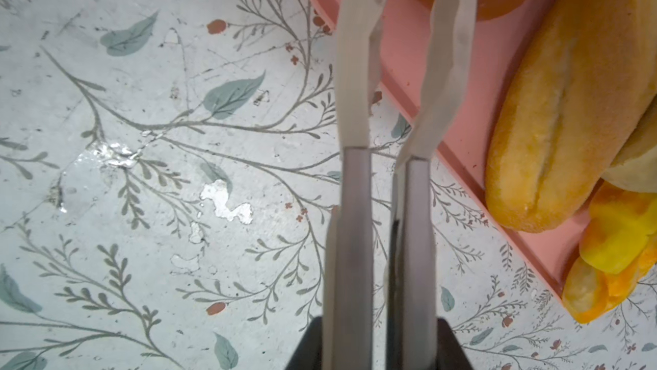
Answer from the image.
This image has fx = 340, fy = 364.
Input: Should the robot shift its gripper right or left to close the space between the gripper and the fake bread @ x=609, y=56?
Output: Right
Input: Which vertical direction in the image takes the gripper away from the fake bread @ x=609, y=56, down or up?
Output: Down
